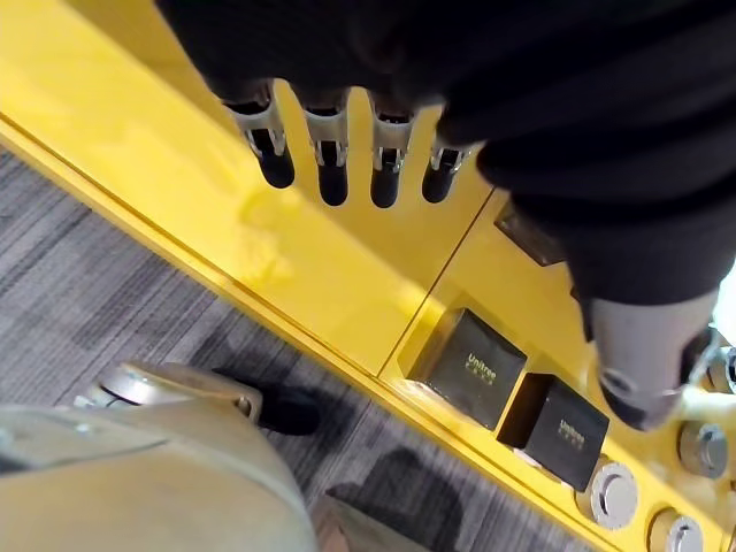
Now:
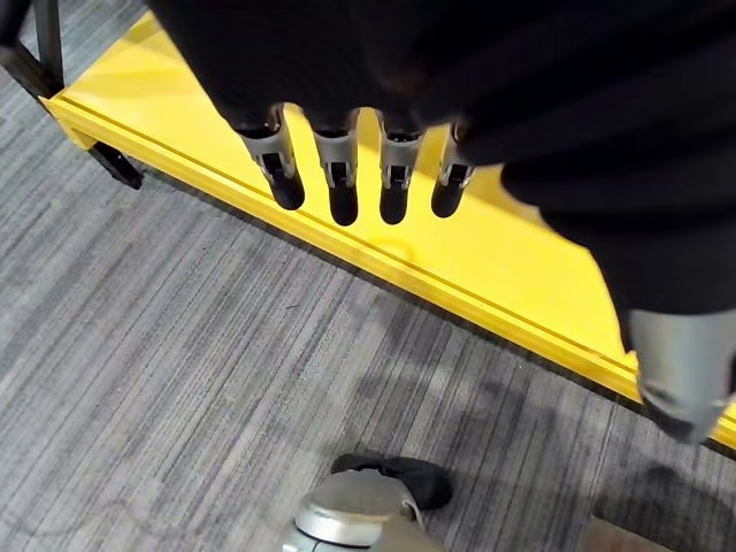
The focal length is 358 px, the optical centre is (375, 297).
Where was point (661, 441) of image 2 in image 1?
[413, 426]
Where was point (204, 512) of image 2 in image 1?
out of view
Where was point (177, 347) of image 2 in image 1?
out of view
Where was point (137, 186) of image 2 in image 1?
out of view
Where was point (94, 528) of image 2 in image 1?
out of view
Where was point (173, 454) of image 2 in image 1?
out of view
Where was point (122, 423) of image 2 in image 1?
out of view
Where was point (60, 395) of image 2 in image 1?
out of view
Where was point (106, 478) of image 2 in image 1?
out of view
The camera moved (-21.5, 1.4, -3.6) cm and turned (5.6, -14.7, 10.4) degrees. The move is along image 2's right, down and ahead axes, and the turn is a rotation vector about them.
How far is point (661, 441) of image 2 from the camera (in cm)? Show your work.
In image 1: (413, 426)
Lens distortion: small
Corrected for the turn = (413, 426) rotated by (-5.6, 14.7, -10.4) degrees = (544, 459)
Shift in x = 544 - 661 = -117 px
Pixels from centre = 544 - 375 = 169 px
Depth = (focal length * move right - pixels from centre * move ahead) / shift = (358 * (-21.5) - 169 * (-3.6)) / (-117) = (-7697 - (-608.4)) / (-117) = -7088.6 / (-117) = 60.6 cm
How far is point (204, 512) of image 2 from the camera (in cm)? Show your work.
In image 1: out of view, so can't triangulate
Depth ~ 53.2 cm
